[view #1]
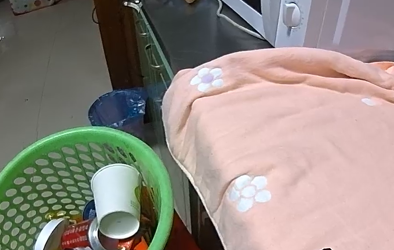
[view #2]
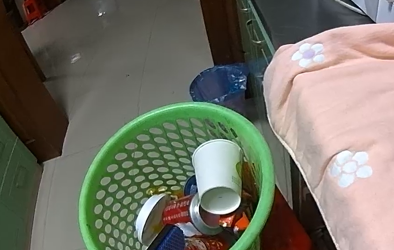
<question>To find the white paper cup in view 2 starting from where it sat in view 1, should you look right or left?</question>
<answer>right</answer>
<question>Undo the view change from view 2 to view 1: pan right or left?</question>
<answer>left</answer>
